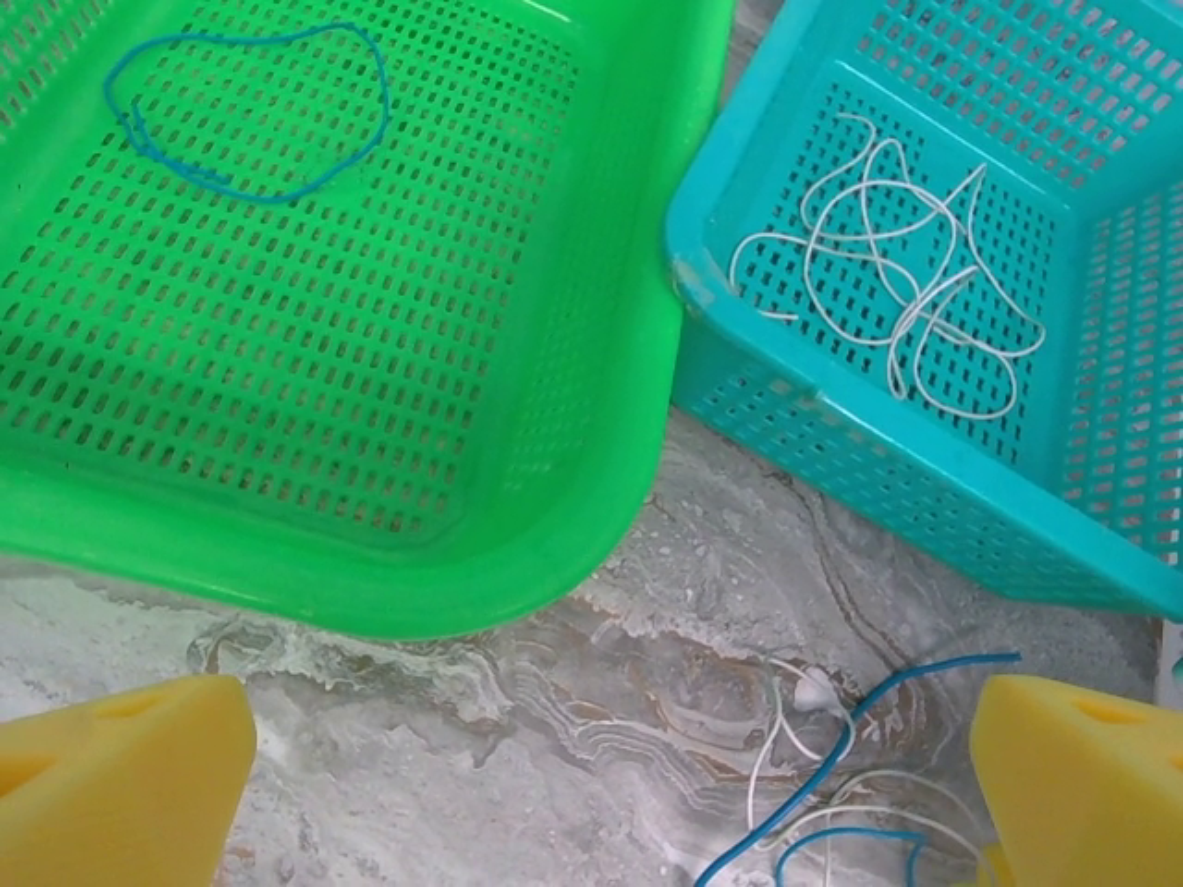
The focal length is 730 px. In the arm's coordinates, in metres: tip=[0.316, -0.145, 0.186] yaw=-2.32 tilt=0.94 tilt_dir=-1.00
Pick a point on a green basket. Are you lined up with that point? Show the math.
Green basket: at (363, 407)
Going straight down, the gripper lands at: (448, 763)
Error right in the picture ≈ -0.044 m
Error up in the picture ≈ 0.120 m
Picture right, in the arm's axes = (cos(yaw), sin(yaw)) = (cos(-2.32), sin(-2.32)) = (-0.681, -0.732)
Picture up, in the arm's axes = (-sin(yaw), cos(yaw)) = (0.732, -0.681)
Move = error right · picture right + error up · picture up = -0.044 · (-0.681, -0.732) + 0.120 · (0.732, -0.681) = (0.118, -0.050) m
New position = tip + move = (0.316, -0.145) + (0.118, -0.050) = (0.434, -0.195) m
Distance to move = √(0.118² + (-0.050)²) = 0.128 m
Lined up (within 0.02 m)? 0.128 ≥ 0.02, so no
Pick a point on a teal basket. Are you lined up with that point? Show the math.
Teal basket: at (1048, 499)
Going straight down, the gripper lands at: (448, 763)
Error right in the picture ≈ 0.160 m
Error up in the picture ≈ 0.072 m
Picture right, in the arm's axes = (cos(yaw), sin(yaw)) = (cos(-2.32), sin(-2.32)) = (-0.681, -0.732)
Picture up, in the arm's axes = (-sin(yaw), cos(yaw)) = (0.732, -0.681)
Move = error right · picture right + error up · picture up = 0.160 · (-0.681, -0.732) + 0.072 · (0.732, -0.681) = (-0.056, -0.166) m
New position = tip + move = (0.316, -0.145) + (-0.056, -0.166) = (0.260, -0.311) m
Distance to move = √((-0.056)² + (-0.166)²) = 0.175 m
Lined up (within 0.02 m)? 0.175 ≥ 0.02, so no
